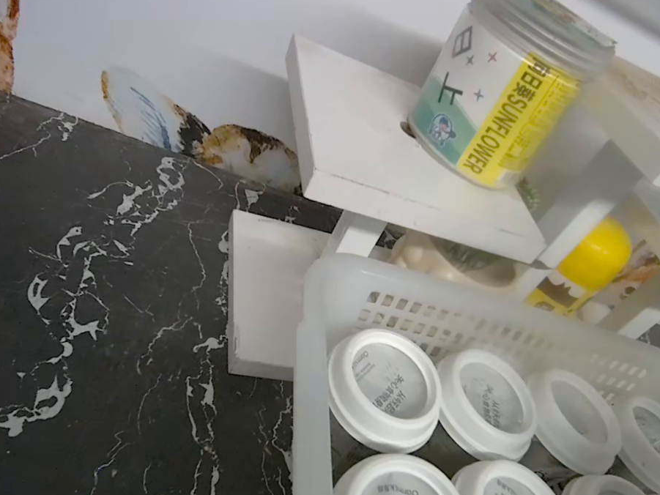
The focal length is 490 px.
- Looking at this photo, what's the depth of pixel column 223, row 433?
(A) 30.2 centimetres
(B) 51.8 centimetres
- A
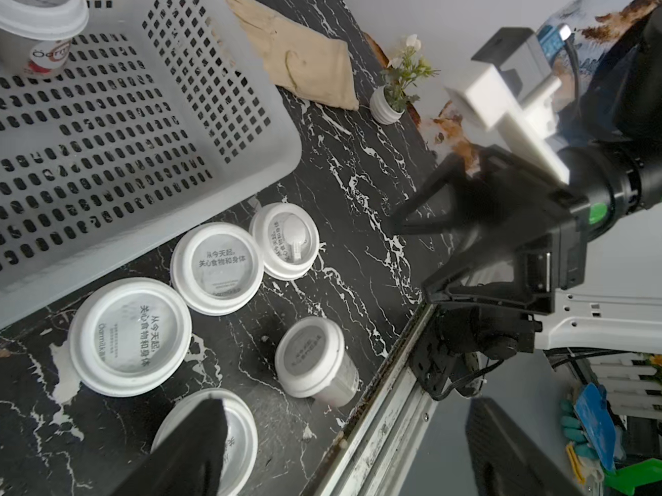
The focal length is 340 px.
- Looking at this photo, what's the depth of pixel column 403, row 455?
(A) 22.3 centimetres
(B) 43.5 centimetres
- B
